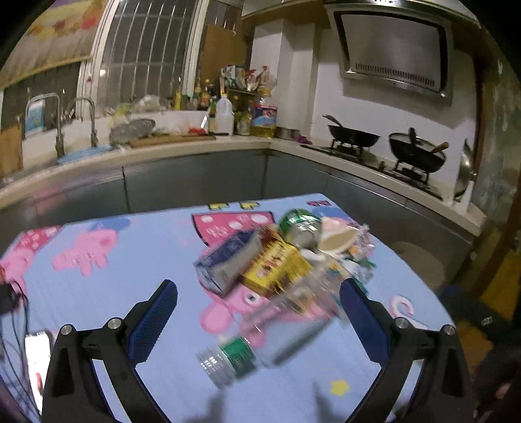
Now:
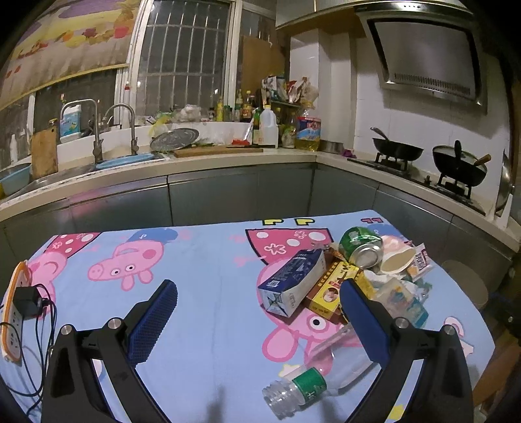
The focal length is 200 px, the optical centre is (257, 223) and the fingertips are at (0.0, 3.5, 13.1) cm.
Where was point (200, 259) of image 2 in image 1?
[149, 243]
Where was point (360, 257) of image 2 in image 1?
[296, 237]
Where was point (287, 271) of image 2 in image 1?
[220, 250]
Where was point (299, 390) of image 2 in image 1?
[227, 358]
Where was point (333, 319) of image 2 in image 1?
[268, 295]
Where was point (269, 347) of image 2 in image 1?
[206, 321]
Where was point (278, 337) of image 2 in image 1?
[214, 312]
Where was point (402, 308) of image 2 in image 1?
[337, 285]
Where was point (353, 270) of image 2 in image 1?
[289, 250]
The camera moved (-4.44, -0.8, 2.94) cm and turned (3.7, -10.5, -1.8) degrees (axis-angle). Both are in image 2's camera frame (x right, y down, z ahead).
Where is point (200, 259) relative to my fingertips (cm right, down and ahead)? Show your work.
Match in image 1: (149, 243)
Lens distortion: too large to triangulate
Depth by eye ≈ 37.0 cm
Right of the camera ≈ -11.0 cm
Down from the camera ≈ 6.8 cm
From the fingertips = (right, down, depth) − fingertips = (-11.0, 6.8, 37.0) − (0.0, 3.5, 13.1) = (-11.0, 3.3, 23.9) cm
Would closing now pinch that exact spot? no
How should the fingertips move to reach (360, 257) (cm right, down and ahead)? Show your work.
Match in image 1: (296, 237)
Lens distortion: too large to triangulate
Depth by eye ≈ 31.6 cm
Right of the camera ≈ 18.1 cm
Down from the camera ≈ 6.0 cm
From the fingertips = (right, down, depth) − fingertips = (18.1, 6.0, 31.6) − (0.0, 3.5, 13.1) = (18.1, 2.5, 18.5) cm
Would closing now pinch that exact spot? no
